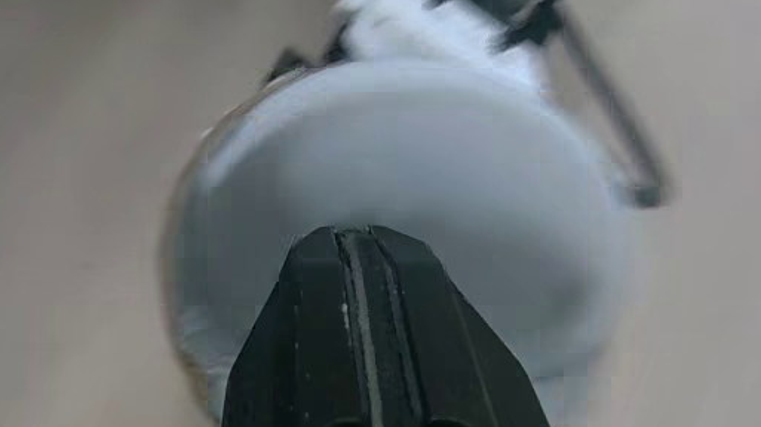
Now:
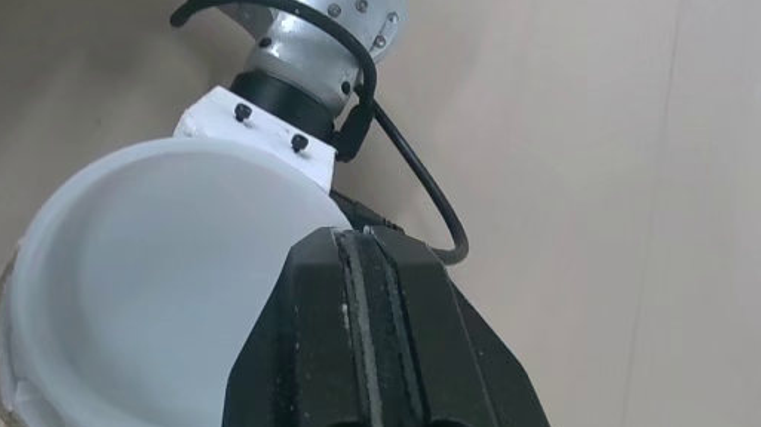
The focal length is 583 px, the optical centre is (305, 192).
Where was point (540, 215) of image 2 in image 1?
[727, 159]
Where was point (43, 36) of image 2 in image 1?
out of view
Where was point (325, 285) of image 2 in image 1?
on the gripper
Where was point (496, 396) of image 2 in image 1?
on the gripper
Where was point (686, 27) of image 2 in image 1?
out of view
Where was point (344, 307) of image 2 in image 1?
on the gripper
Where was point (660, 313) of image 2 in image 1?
out of view
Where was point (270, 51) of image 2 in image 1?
out of view
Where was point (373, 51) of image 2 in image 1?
out of view
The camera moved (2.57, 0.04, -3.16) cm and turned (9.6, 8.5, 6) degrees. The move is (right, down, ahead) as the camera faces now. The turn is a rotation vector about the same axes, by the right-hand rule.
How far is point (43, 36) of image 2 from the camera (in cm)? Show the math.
Match in image 1: out of view, so can't triangulate
Depth by eye ≈ 28.4 cm
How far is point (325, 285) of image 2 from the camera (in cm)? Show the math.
Match in image 1: it moves with the camera, so can't triangulate
Depth by eye ≈ 7.1 cm
